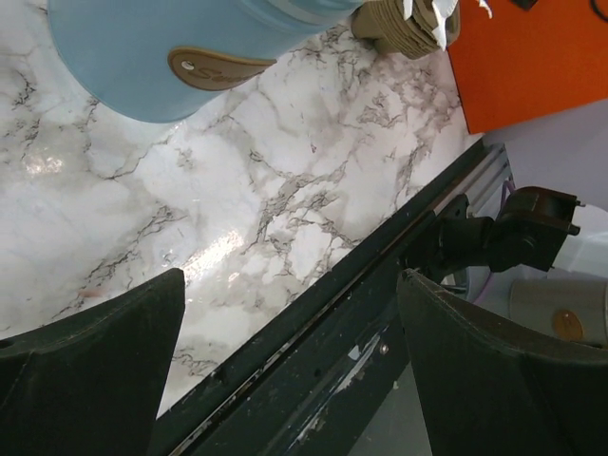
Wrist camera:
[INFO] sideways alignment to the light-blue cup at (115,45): 8.7 cm left
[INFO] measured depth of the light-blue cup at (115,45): 18.0 cm
